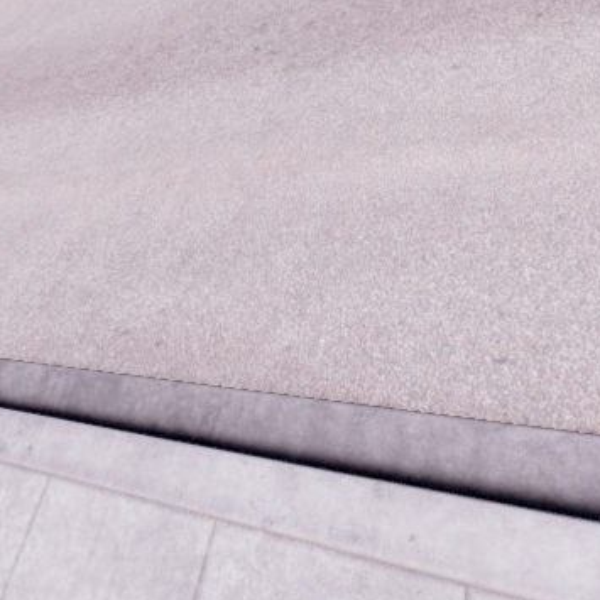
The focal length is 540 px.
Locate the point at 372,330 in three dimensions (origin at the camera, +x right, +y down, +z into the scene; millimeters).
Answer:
(436, 177, 3246)

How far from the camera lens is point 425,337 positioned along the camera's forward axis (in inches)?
122

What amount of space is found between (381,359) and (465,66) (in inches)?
90.4

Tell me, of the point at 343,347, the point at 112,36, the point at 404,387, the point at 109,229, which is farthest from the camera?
the point at 112,36

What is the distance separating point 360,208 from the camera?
145 inches

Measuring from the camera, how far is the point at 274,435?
10.2ft

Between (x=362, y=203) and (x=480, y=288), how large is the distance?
1.05 meters

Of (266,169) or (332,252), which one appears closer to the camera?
(332,252)

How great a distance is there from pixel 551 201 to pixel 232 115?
2807mm

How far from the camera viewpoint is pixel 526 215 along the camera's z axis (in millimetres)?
3178

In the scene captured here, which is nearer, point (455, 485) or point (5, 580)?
point (455, 485)

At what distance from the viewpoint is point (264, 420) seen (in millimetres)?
3189

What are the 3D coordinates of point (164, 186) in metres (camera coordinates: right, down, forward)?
(-1.17, -0.99, 4.66)

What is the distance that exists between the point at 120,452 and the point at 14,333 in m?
2.01

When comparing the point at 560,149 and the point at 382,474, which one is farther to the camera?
the point at 560,149

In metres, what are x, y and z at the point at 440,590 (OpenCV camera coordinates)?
(0.58, 1.20, 2.29)

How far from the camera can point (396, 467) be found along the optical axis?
9.10ft

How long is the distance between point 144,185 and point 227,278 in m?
1.51

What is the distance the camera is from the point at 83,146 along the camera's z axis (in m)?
5.48

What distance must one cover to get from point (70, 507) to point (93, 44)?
5.50m

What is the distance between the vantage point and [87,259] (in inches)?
182

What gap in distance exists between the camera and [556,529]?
220 cm

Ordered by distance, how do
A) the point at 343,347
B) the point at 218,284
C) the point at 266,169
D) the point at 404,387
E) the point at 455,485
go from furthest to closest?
the point at 266,169
the point at 218,284
the point at 343,347
the point at 404,387
the point at 455,485
